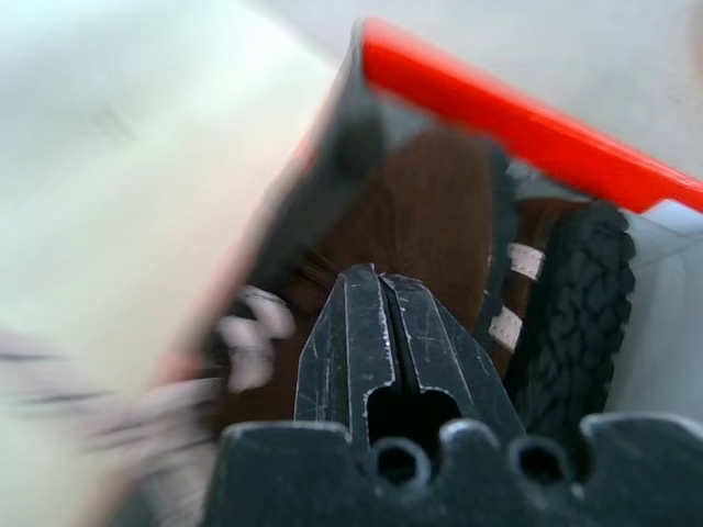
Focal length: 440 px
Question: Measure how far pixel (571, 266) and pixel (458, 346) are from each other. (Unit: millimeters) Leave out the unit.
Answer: 105

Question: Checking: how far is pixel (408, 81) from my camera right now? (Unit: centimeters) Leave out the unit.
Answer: 16.8

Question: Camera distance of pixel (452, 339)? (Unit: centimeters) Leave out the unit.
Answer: 7.1

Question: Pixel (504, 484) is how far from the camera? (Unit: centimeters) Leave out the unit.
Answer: 4.4

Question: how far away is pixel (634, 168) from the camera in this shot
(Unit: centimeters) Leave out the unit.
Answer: 17.1

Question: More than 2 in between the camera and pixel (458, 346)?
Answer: Yep.

